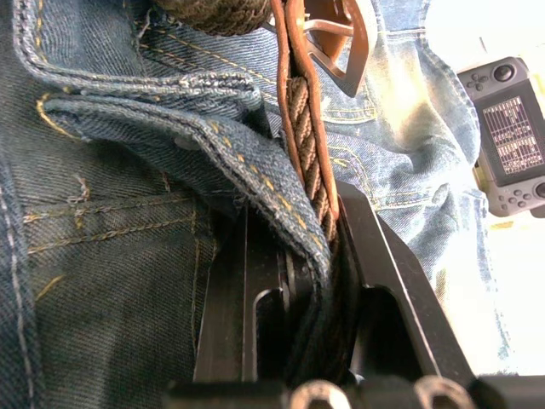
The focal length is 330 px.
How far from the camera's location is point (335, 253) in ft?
0.216

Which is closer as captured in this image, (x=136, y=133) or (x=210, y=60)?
(x=136, y=133)

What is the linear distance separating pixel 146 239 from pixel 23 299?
0.097 feet

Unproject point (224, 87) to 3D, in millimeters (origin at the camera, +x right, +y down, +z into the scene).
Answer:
(-9, -23, 68)

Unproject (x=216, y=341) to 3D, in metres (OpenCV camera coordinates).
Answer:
(-0.009, 0.023, 0.054)

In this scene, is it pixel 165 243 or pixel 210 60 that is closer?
pixel 165 243

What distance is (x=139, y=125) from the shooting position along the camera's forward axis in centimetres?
7.0

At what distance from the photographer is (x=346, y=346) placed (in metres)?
0.065

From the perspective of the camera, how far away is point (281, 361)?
0.210 feet

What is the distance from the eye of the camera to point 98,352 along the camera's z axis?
2.95 inches

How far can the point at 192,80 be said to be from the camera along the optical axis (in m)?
0.066

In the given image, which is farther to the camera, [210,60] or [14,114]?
[210,60]

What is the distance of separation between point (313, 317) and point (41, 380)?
0.058 metres

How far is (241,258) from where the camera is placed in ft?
0.208

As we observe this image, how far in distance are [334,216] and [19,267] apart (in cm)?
6.8

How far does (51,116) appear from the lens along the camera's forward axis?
7.2cm
